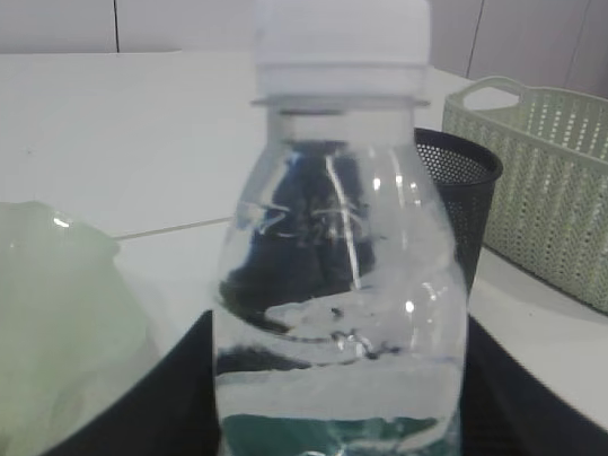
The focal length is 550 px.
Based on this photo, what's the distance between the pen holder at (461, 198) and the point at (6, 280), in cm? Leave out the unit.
22.0
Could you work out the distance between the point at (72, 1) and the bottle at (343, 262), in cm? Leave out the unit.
82.1
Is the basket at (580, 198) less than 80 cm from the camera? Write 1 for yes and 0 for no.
1
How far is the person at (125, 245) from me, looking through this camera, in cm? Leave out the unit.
not in frame
